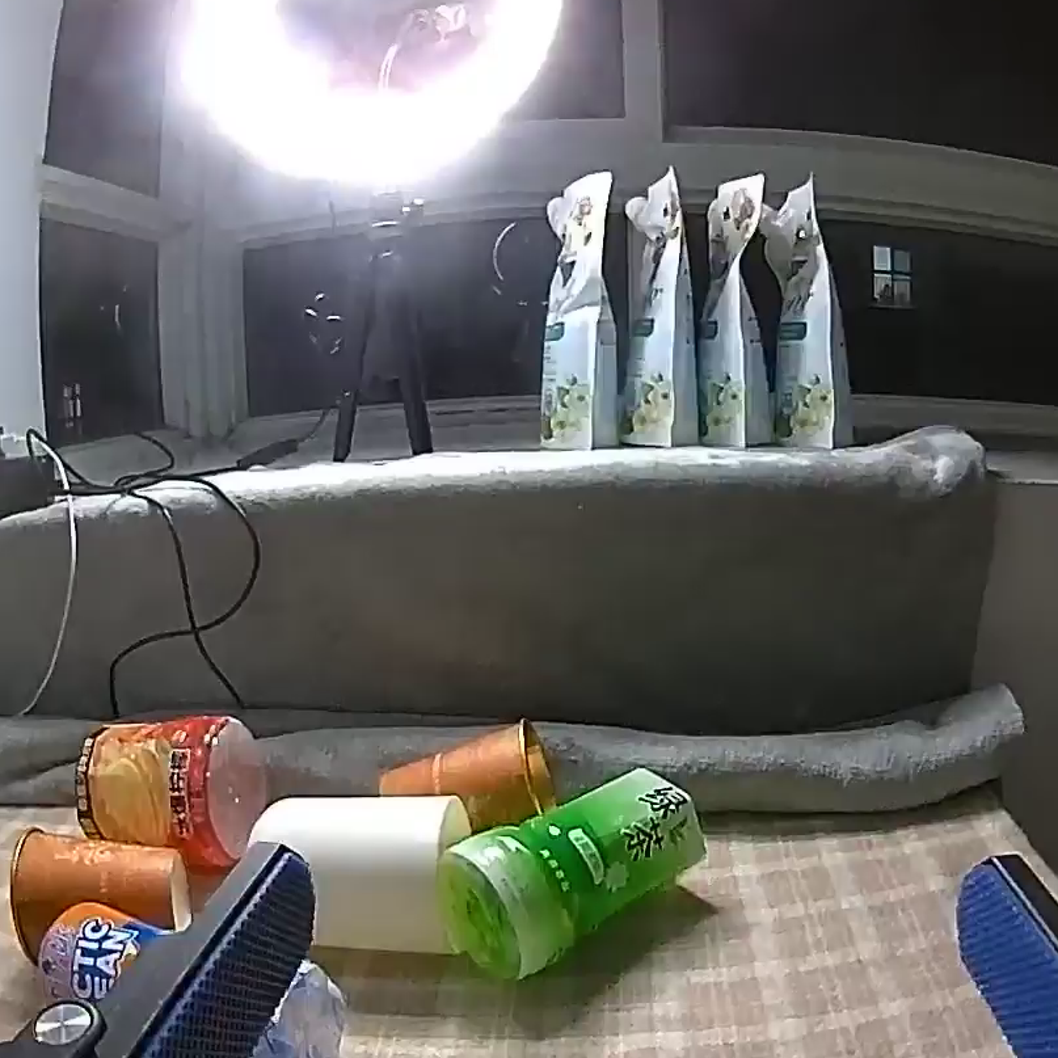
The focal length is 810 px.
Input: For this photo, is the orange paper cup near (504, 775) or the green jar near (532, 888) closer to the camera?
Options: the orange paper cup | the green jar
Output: the green jar
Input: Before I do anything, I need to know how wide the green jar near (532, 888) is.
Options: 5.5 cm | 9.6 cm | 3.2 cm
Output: 5.5 cm
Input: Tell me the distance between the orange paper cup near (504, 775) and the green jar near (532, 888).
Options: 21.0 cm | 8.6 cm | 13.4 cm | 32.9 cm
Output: 8.6 cm
